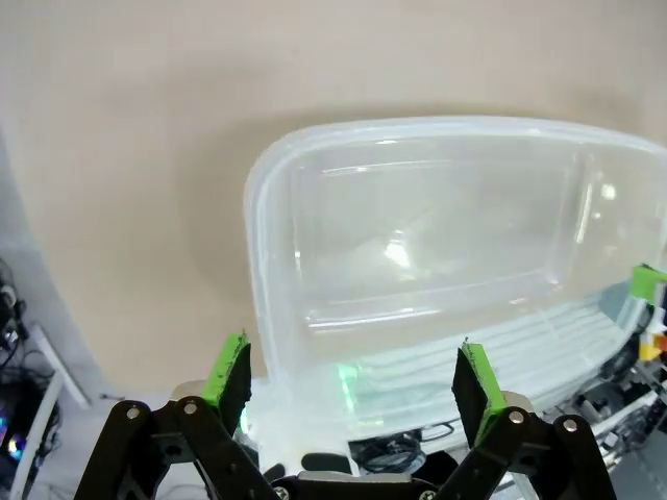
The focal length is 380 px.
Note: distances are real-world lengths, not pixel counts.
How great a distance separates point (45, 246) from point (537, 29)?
480 mm

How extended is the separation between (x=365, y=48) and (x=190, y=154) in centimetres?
15.0

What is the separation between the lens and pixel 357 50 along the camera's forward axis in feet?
0.823

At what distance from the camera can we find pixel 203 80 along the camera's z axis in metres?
0.227

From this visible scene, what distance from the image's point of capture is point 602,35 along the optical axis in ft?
1.039

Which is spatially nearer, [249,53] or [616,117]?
[249,53]

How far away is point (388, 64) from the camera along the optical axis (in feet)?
0.860

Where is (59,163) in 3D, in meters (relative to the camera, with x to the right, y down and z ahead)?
(-0.185, -0.066, 0.213)

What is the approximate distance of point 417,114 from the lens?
0.934 feet

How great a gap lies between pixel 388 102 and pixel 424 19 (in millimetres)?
80

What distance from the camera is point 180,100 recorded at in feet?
0.747

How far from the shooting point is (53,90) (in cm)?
19.1

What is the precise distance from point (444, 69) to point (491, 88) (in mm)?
56

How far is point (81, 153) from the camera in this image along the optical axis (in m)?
0.216

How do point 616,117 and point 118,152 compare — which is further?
point 616,117

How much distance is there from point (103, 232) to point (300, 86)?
17.7 cm

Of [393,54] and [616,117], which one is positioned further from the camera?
[616,117]

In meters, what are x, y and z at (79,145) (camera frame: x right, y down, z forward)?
(-0.169, -0.078, 0.214)

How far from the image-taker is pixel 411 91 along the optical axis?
276 mm

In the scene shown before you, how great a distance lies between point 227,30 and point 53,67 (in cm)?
12.5

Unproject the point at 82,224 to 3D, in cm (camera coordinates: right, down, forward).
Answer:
(-17.6, -2.4, 23.5)
